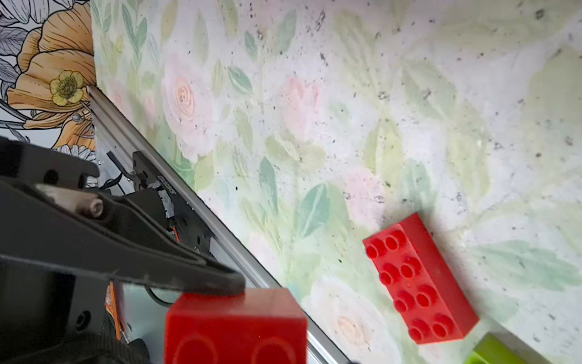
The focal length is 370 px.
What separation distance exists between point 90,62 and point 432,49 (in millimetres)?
597

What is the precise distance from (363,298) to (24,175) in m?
0.227

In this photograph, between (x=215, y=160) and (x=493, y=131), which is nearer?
(x=493, y=131)

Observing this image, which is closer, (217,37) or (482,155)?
(482,155)

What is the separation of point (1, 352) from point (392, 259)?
192 mm

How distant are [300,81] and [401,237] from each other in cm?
12.2

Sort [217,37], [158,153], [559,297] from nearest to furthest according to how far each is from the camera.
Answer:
[559,297]
[217,37]
[158,153]

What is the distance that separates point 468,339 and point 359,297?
0.074 m

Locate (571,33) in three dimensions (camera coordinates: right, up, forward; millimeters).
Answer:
(111, 56, 161)

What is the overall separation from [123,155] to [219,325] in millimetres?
552

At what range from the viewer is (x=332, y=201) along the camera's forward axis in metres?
0.277

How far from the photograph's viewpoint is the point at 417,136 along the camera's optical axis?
218mm

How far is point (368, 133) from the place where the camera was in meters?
0.240

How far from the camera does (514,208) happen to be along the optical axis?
193mm

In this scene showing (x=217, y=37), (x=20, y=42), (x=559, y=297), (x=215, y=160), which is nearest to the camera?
(x=559, y=297)

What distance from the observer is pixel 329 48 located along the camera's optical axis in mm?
245

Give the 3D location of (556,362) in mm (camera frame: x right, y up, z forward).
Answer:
(126, -81, 199)

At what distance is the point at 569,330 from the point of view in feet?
0.627

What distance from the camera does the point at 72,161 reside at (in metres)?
0.145

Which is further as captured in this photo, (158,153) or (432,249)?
(158,153)

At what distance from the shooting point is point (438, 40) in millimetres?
197

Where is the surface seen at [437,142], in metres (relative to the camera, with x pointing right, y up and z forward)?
(0.078, 0.020, 0.211)

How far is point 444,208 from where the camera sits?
0.715 feet
